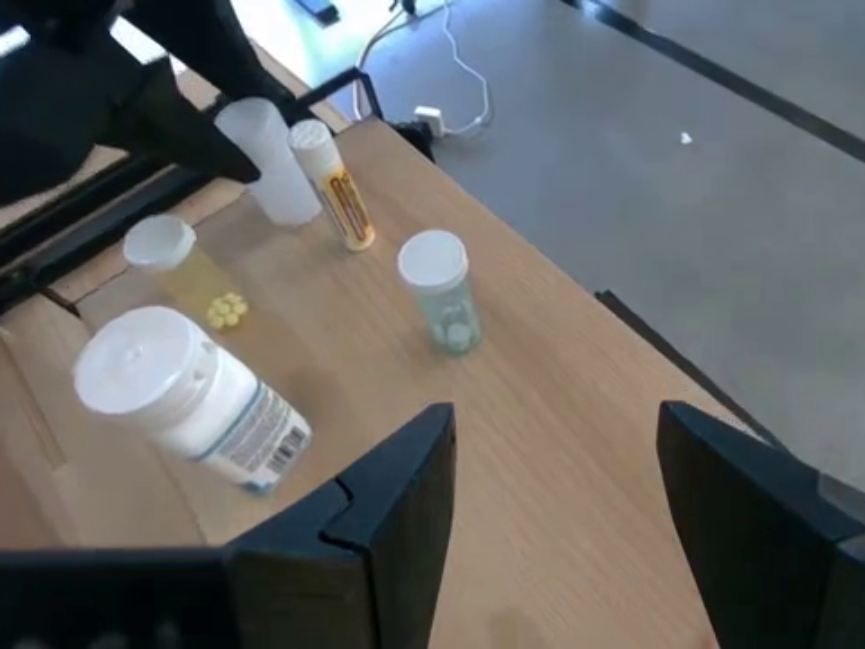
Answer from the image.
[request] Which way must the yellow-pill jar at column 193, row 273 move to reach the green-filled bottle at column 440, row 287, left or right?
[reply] Right.
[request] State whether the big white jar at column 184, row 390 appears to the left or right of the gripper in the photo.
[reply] Left.
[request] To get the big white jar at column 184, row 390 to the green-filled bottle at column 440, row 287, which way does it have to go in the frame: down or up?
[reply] Up.
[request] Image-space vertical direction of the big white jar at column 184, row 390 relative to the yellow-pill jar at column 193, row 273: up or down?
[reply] Down.
